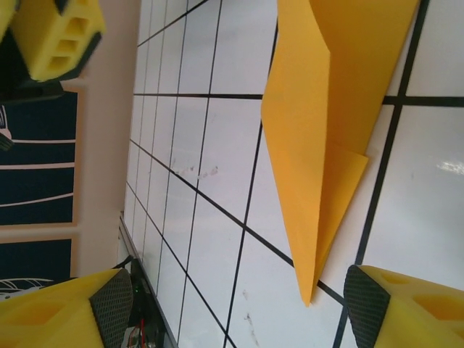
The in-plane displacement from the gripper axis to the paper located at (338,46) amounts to 5.1 centimeters right and 6.7 centimeters up.
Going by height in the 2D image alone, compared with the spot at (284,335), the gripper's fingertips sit higher.
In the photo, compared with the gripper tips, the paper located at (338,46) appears higher.
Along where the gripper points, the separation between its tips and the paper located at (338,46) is 8.8 centimeters.
